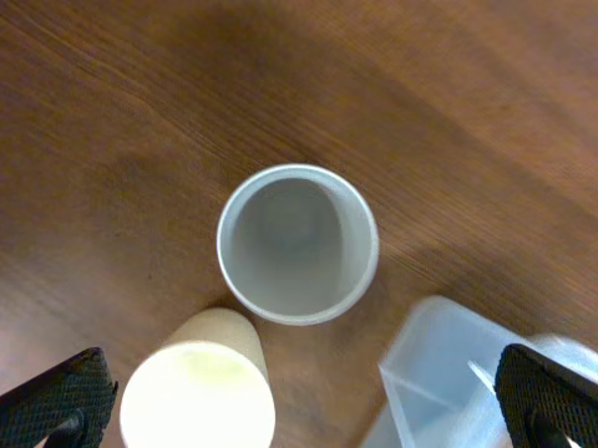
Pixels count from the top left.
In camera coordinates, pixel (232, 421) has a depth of 20.8 centimetres.
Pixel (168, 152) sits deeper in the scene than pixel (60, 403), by 19.4 centimetres.
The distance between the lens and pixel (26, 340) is 28.1 centimetres.
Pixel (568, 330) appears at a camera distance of 30.4 centimetres.
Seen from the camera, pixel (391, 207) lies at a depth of 28.4 centimetres.
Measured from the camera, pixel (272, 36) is 26.6 centimetres away.
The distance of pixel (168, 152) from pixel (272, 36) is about 10.3 centimetres.
